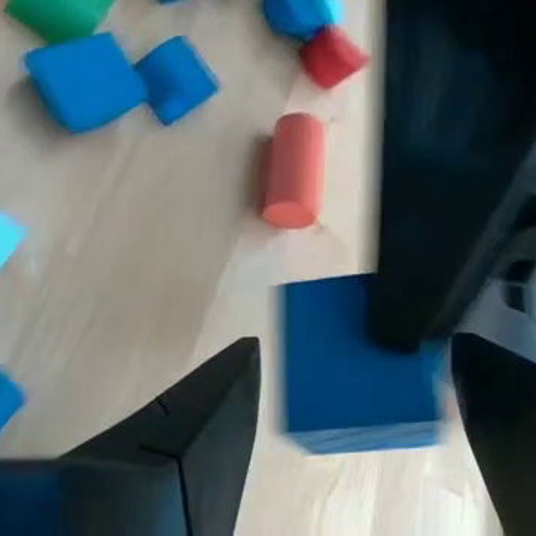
**So how long's the red cylinder @ (295, 149)? (Unit: cm) Round it.**
Looks like 7cm.

**Width across the red cylinder @ (295, 149), please. (Unit: cm) Round it.**
3cm wide.

**what is distance of the red cylinder @ (295, 149) to the camera
(Unit: cm) Round it.**
About 27cm from the camera.

